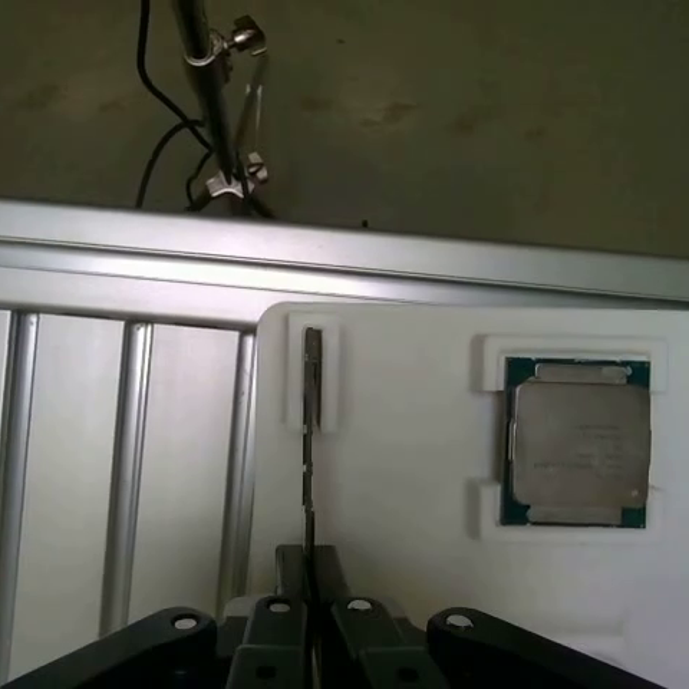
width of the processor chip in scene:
4.3 cm
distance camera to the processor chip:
16.9 cm
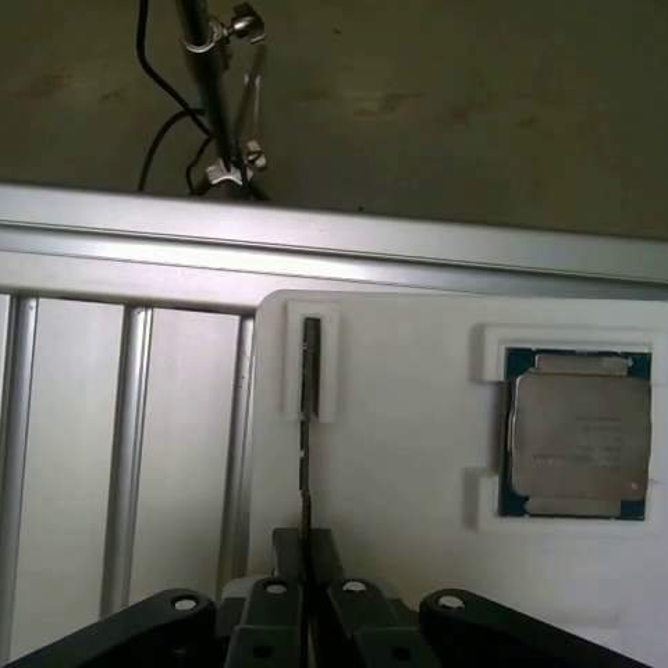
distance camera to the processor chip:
16.1 cm
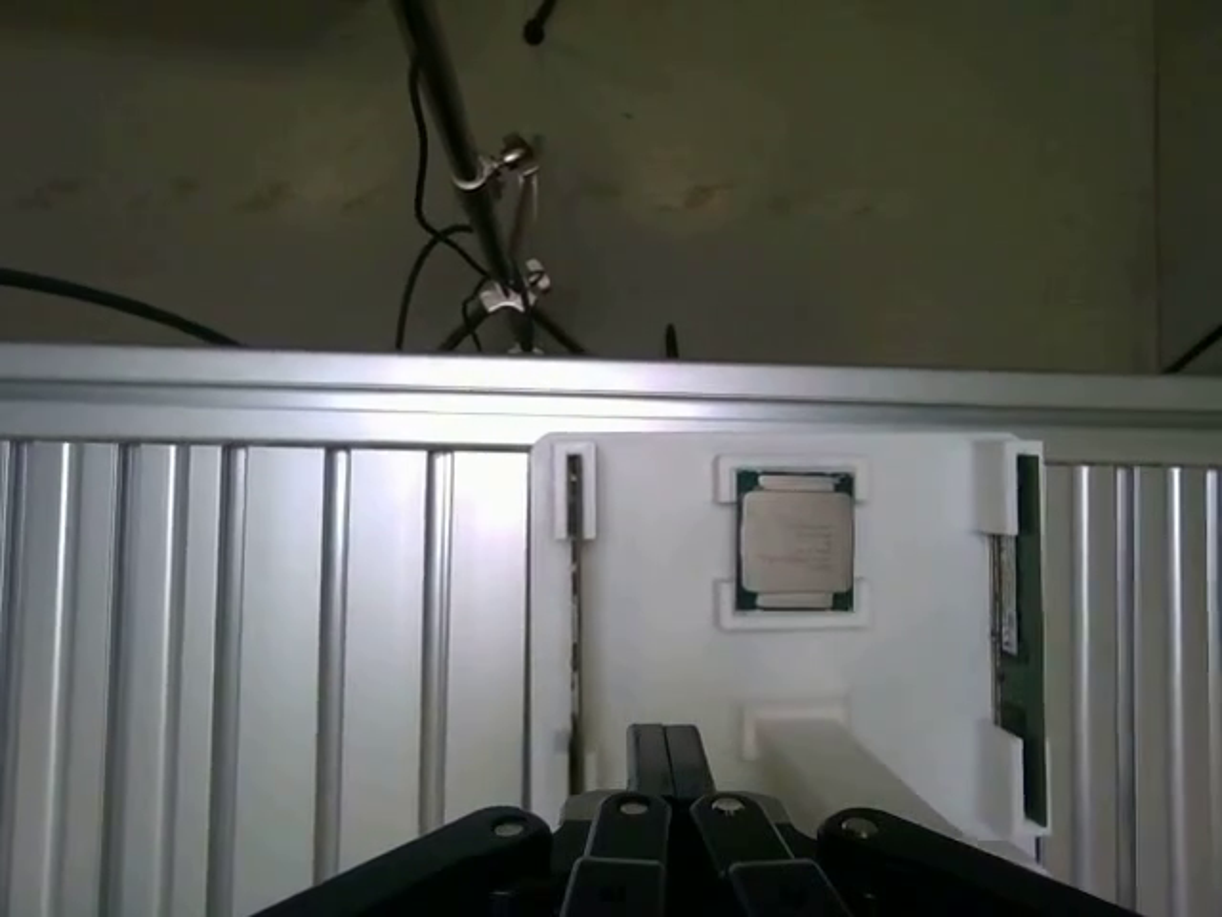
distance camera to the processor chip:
27.6 cm
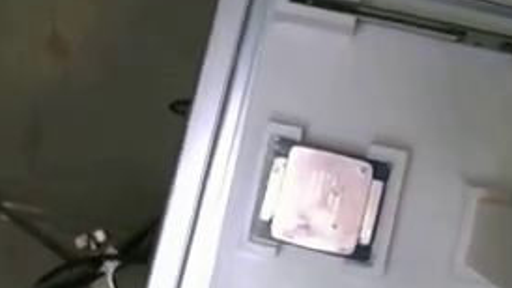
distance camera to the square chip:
31.6 cm
